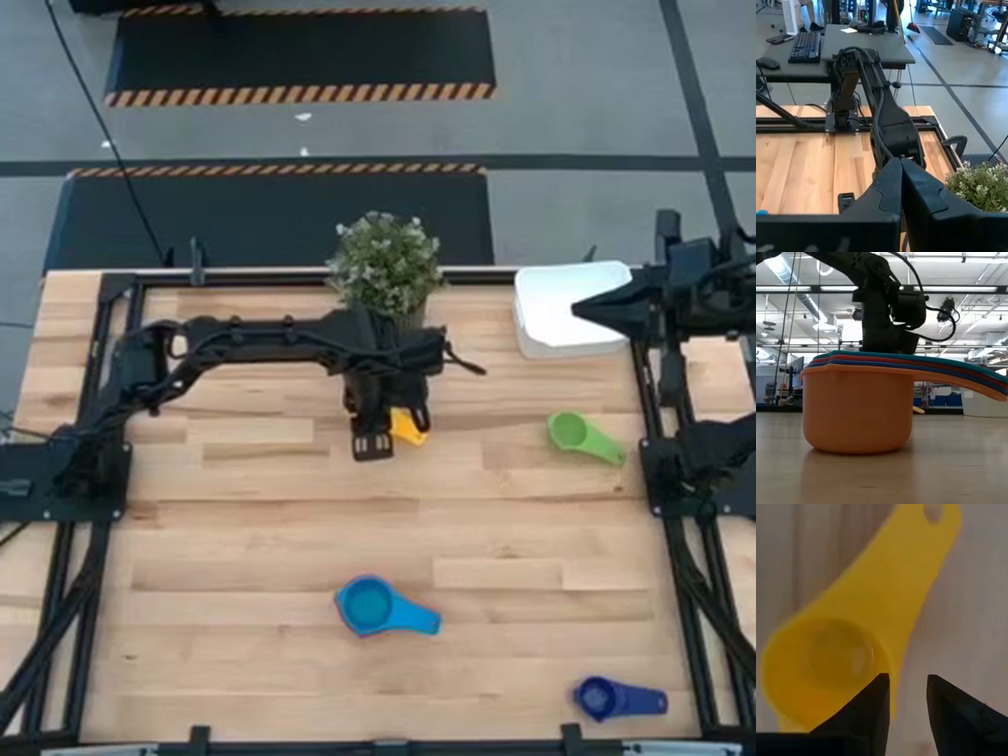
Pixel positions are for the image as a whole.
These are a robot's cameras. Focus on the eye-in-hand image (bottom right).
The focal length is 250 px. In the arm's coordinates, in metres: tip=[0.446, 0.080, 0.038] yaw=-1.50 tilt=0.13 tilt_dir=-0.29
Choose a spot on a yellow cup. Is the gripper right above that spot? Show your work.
Yellow cup: at (844, 650)
Spot straight below the gripper: (904, 662)
Error right in the picture ≈ -0.035 m
Error up in the picture ≈ 0.009 m
Picture right, in the arm's axes = (cos(yaw), sin(yaw)) = (cos(-1.50), sin(-1.50)) = (0.071, -0.997)
Picture up, in the arm's axes = (-sin(yaw), cos(yaw)) = (0.997, 0.071)
Move = error right * picture right + error up * picture up = -0.035 * (0.071, -0.997) + 0.009 * (0.997, 0.071) = (0.006, 0.036) m
New position = tip + move = (0.446, 0.080) + (0.006, 0.036) = (0.452, 0.116) m
Distance to move = sqrt(0.006^2 + 0.036^2) = 0.036 m
Lined up (within 0.02 m)? 0.036 >= 0.02, so no
